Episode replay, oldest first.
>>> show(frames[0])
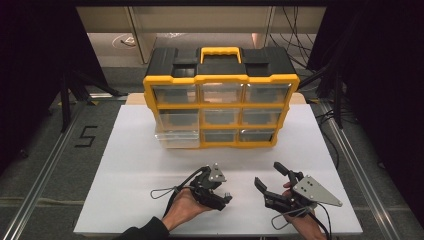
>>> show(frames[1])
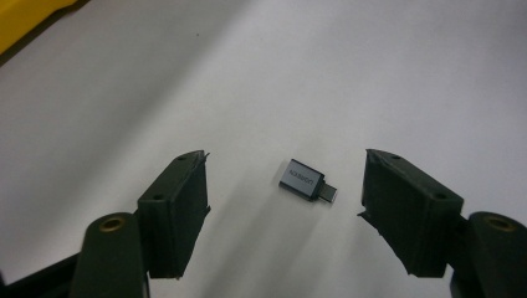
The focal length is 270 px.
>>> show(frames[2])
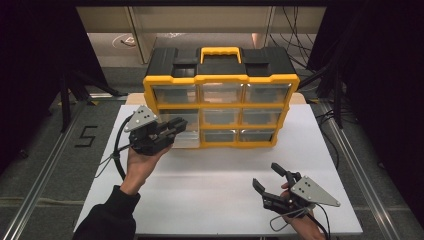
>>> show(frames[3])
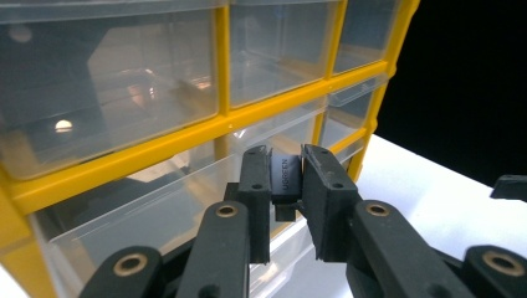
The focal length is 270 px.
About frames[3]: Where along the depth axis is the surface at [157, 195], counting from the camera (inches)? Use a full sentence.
The surface at [157, 195] has a depth from the camera of 6.2 inches.

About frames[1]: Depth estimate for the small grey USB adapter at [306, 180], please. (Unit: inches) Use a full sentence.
The camera sees the small grey USB adapter at [306, 180] at a depth of 5.1 inches.

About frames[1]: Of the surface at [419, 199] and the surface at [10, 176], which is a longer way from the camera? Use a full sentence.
Between the surface at [419, 199] and the surface at [10, 176], the object deeper in the scene is the surface at [10, 176].

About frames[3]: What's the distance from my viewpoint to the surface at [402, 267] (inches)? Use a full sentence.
The camera depth at the surface at [402, 267] is 2.1 inches.

